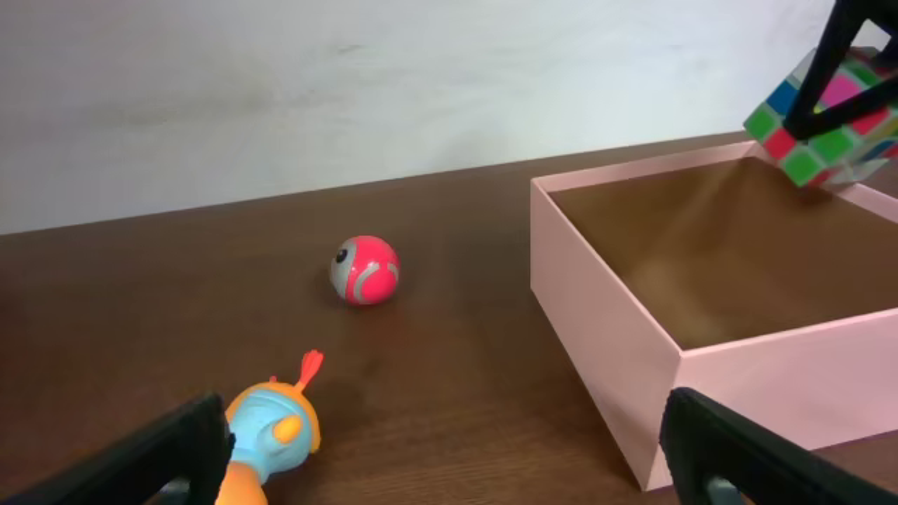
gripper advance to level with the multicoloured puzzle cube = 6.9 inches
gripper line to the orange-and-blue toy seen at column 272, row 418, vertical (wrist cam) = down: 4.7 inches
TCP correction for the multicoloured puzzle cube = right: 8.4 inches, up: 0.4 inches
